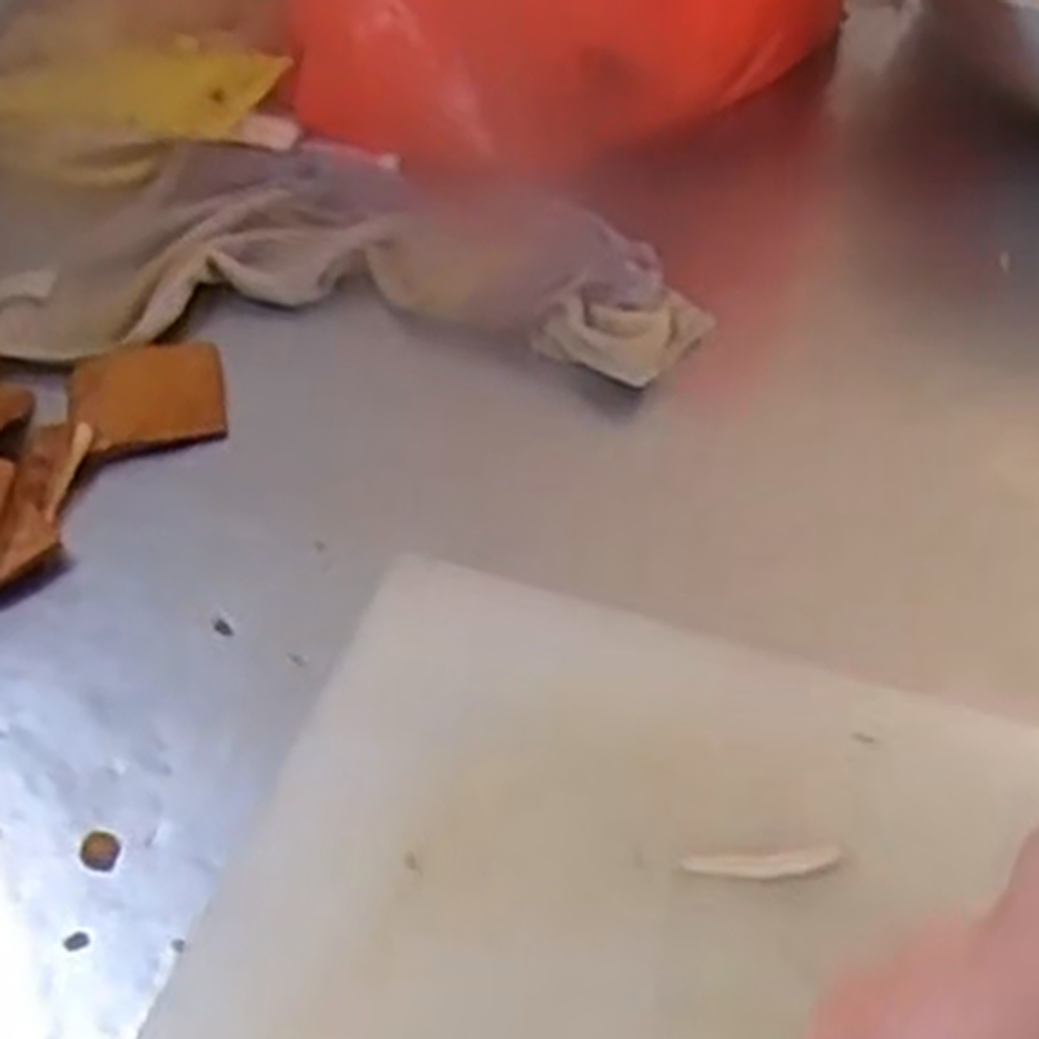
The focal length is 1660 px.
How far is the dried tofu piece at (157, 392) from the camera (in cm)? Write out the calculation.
Edges: (68, 399), (227, 399)
Real size ~ 7.2 cm
Size in the image = 227 - 68 = 159 px
Depth = focal length * real size / size in the image = 1660 * 7.2 / 159 = 75.2 cm
